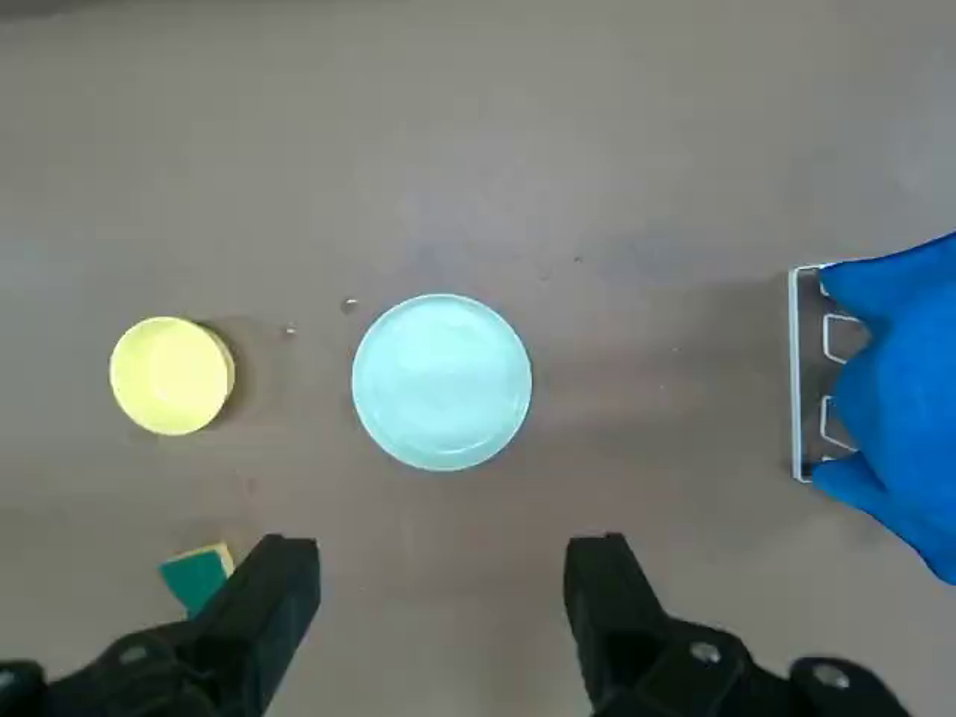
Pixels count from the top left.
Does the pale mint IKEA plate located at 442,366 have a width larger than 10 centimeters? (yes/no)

Yes.

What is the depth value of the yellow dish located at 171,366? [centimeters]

About 61.0 centimeters from the camera.

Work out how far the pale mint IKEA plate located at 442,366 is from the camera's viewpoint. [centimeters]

The pale mint IKEA plate located at 442,366 sits about 60.5 centimeters away.

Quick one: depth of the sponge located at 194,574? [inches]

Its depth is about 24.5 inches.

